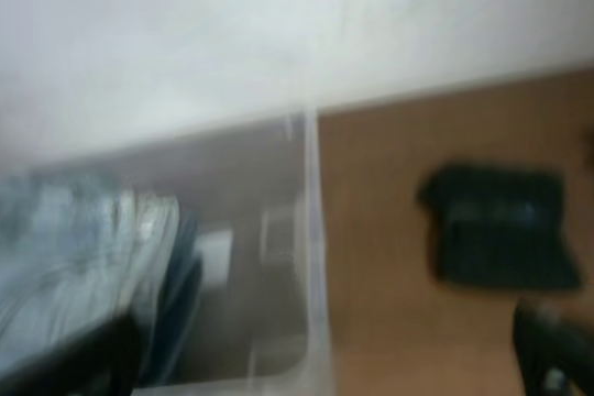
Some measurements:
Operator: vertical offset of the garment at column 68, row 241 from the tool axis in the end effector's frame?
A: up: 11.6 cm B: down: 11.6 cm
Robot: B
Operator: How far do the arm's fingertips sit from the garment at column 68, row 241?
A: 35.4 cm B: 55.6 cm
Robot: A
